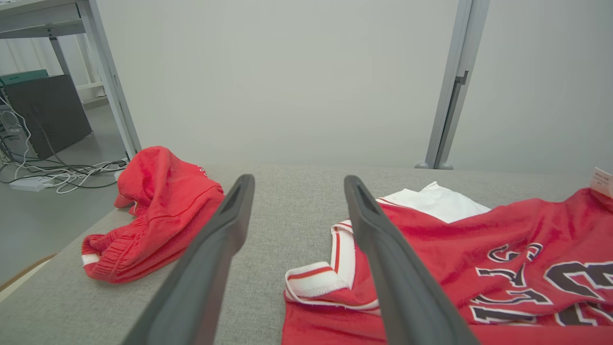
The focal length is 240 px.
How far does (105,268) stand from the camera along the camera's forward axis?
0.657 ft

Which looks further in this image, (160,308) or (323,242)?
(323,242)

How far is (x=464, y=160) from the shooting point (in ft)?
2.27

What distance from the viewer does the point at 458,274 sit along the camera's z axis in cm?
18.6

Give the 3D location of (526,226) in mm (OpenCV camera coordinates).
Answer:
(211, 58, 217)

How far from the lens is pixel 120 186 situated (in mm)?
284

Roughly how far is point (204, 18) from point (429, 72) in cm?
61.4

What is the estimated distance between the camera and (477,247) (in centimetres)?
20.2

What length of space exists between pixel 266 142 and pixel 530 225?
65.7 centimetres

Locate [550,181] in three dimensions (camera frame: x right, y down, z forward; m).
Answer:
(0.400, 0.027, 0.367)

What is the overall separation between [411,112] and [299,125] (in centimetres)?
32.1

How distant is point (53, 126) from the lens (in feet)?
4.71

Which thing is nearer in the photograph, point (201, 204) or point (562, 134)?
point (201, 204)

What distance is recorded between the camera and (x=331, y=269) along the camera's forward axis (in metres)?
0.18

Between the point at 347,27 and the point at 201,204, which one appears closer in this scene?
the point at 201,204

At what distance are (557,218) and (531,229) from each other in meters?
0.09

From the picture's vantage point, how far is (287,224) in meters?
0.29

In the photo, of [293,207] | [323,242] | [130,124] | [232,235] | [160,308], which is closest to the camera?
[160,308]

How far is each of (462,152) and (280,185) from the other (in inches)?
23.16

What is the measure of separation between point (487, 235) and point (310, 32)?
0.58 metres

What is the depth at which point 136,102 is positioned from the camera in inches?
30.50

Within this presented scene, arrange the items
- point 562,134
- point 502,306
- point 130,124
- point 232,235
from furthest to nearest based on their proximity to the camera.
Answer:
point 130,124 > point 562,134 > point 502,306 > point 232,235

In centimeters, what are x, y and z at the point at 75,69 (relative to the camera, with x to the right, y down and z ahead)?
(-252.0, -105.7, 245.7)
